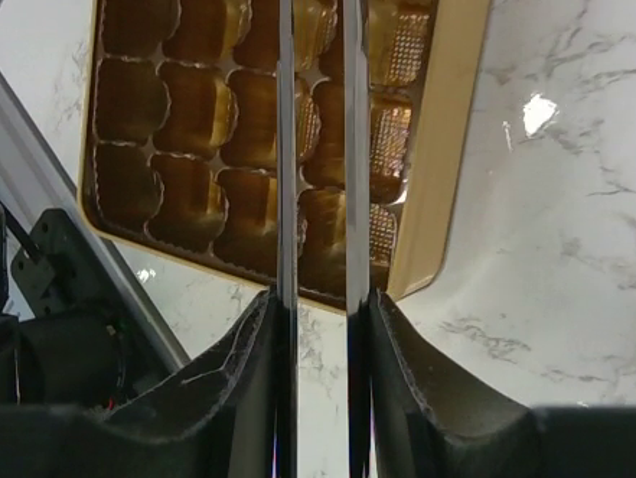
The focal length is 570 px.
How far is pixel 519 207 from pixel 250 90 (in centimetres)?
12.8

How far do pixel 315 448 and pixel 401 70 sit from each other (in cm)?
19.9

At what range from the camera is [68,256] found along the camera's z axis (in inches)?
14.72

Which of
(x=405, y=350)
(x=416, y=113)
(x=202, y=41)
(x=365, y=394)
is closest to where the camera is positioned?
(x=405, y=350)

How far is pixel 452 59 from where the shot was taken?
0.209 metres

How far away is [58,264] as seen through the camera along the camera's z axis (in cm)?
37.7

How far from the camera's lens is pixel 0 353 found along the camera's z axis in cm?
26.9

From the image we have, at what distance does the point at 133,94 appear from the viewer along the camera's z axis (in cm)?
29.2

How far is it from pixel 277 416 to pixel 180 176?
18.6 centimetres

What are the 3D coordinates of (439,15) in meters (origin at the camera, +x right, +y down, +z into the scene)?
(0.042, -0.077, 0.190)

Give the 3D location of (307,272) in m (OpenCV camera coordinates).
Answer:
(-0.004, 0.014, 0.241)

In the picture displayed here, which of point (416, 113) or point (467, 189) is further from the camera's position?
point (467, 189)

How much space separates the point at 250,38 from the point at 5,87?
0.260 metres

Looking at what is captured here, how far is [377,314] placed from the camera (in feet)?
0.413

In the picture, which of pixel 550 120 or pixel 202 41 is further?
pixel 202 41

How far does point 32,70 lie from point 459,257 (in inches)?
12.75

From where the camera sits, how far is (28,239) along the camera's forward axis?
0.380 meters

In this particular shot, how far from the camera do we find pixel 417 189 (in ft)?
0.684

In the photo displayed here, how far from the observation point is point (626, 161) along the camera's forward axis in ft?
0.710

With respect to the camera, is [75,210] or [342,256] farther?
[75,210]

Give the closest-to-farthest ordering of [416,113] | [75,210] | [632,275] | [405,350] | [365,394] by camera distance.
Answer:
[405,350]
[365,394]
[416,113]
[632,275]
[75,210]

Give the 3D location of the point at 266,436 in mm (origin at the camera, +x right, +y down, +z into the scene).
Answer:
(-9, 36, 104)

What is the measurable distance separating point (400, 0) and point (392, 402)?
197mm
